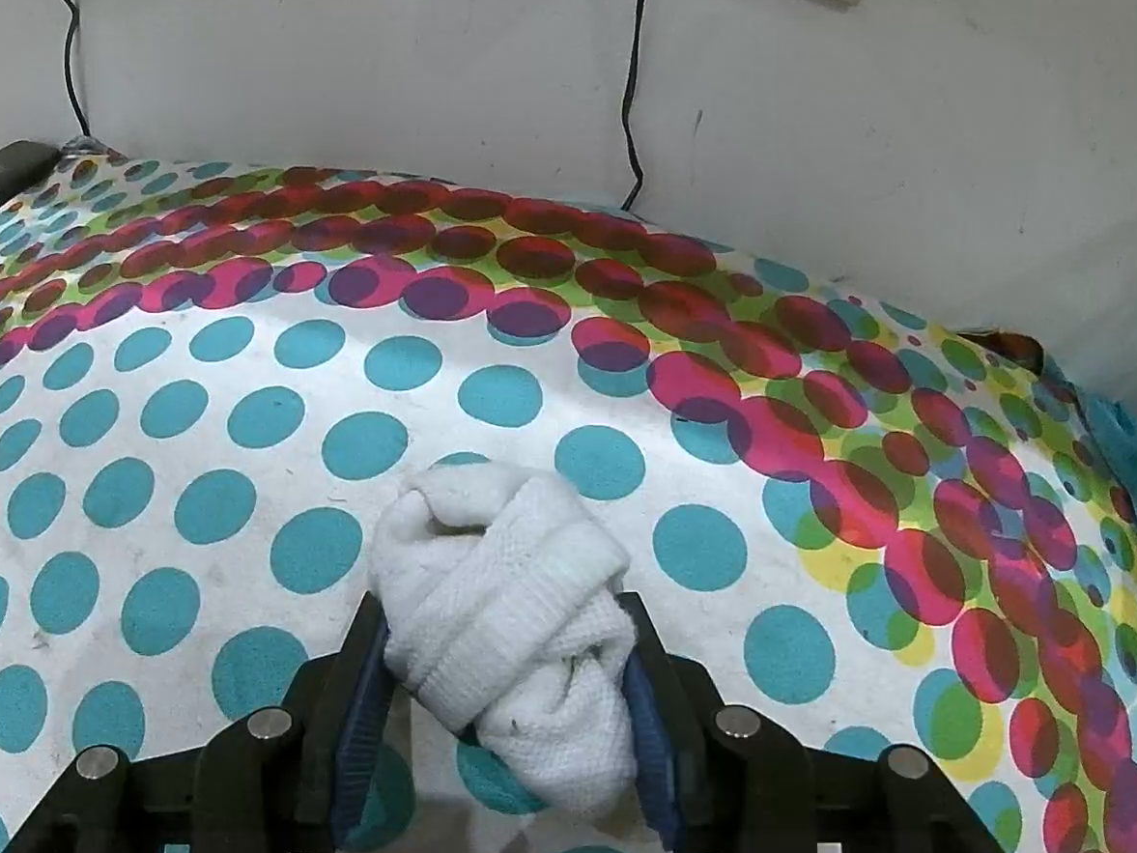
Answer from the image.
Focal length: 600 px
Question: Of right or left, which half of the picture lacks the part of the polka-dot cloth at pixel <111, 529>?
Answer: right

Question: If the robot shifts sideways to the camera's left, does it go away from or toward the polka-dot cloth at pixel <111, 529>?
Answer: toward

